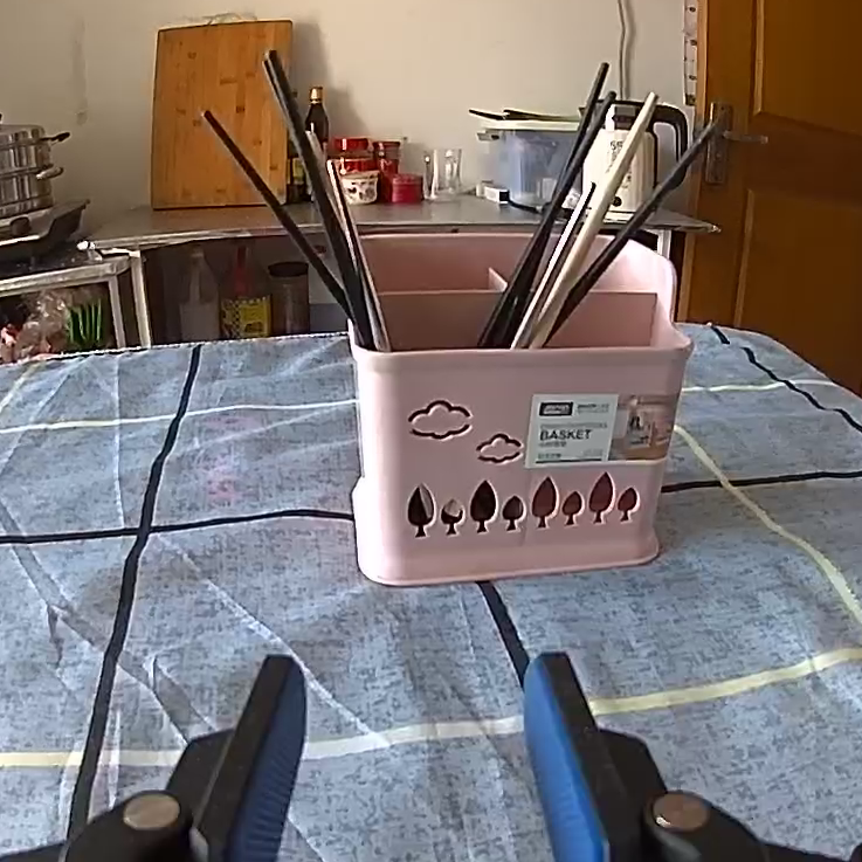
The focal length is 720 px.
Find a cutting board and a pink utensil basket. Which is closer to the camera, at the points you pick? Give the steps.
Cutting board: pixel (209, 62), depth ≈ 134.9 cm
Pink utensil basket: pixel (502, 463), depth ≈ 30.7 cm
Depths: 30.7 < 134.9
Answer: pink utensil basket
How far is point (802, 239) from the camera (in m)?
1.44
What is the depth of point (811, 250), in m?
1.46
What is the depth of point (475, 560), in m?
0.33
